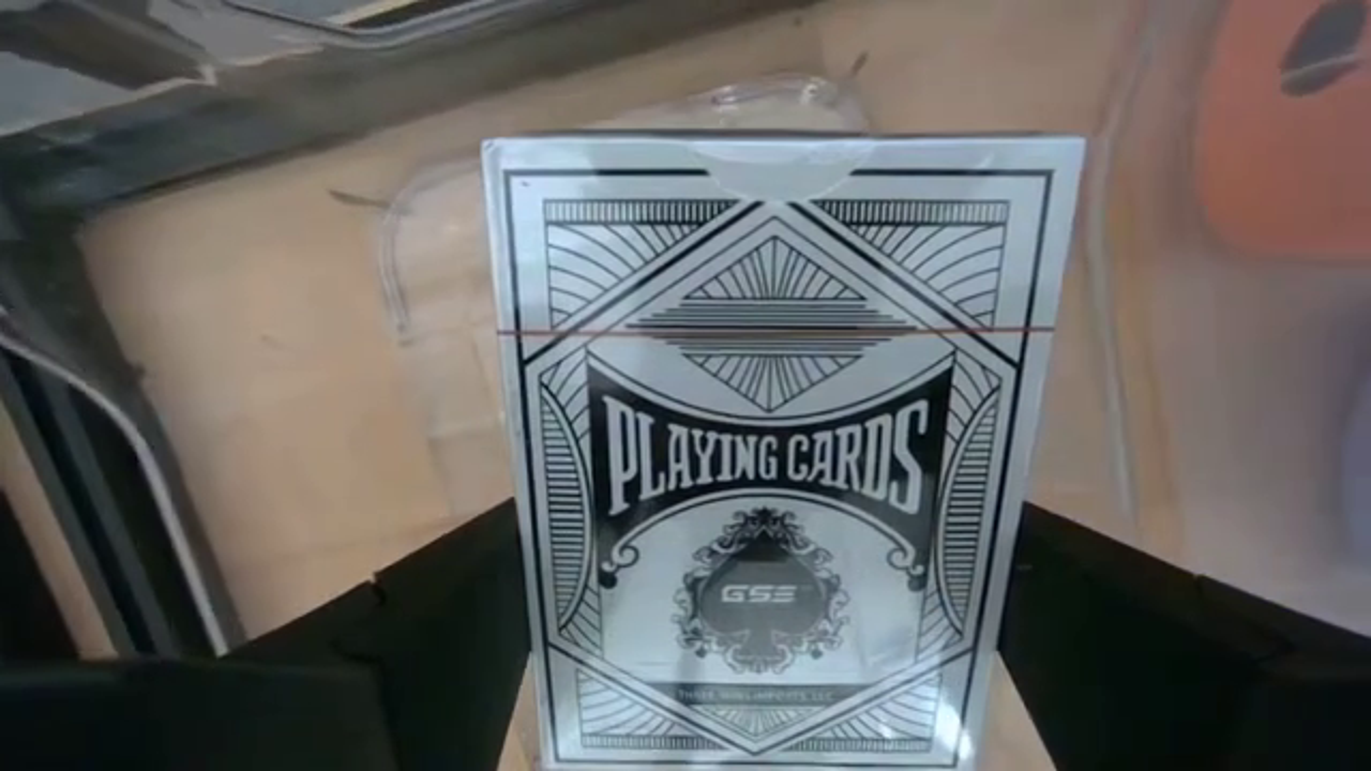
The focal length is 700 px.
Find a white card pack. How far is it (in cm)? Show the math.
Position in the image: (778, 296)
Edges: (515, 451), (1029, 451)
Size in the image = 1029 − 515 = 514 px
Physical size ≈ 6.3 cm
Depth = focal length × physical size ÷ size in the image = 700 × 6.3 ÷ 514 = 8.6 cm
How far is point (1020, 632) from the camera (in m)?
0.090
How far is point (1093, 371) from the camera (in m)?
0.188
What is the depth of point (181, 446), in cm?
21.0
